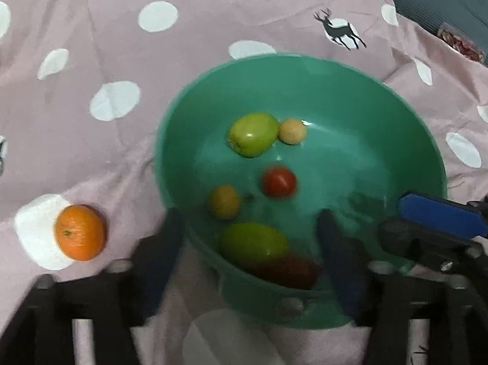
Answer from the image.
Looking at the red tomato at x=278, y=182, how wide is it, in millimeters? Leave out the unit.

30

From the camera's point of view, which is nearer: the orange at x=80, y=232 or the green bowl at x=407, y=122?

orange

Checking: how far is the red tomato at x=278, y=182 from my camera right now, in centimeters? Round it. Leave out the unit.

22

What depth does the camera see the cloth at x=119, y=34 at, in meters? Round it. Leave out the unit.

0.38

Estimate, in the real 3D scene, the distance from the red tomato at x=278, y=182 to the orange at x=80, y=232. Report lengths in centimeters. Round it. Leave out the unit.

16

